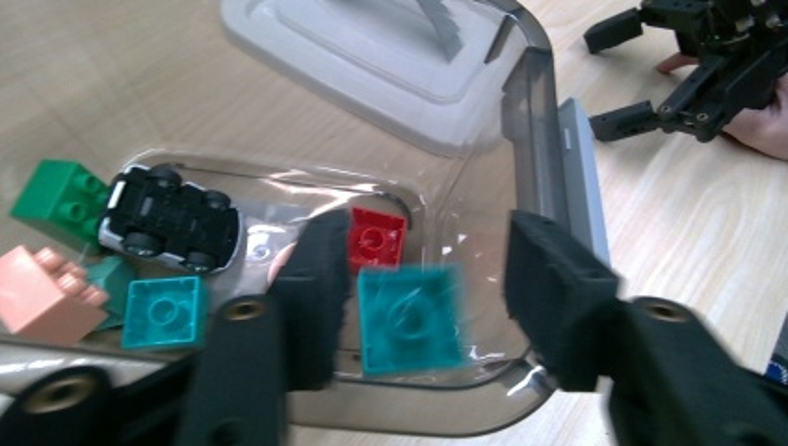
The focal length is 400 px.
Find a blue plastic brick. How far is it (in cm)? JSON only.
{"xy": [168, 301], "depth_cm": 19.7}
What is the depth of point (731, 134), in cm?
31.5
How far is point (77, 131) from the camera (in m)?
0.261
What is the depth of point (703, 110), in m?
0.253
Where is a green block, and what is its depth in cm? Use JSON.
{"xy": [62, 201], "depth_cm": 18.8}
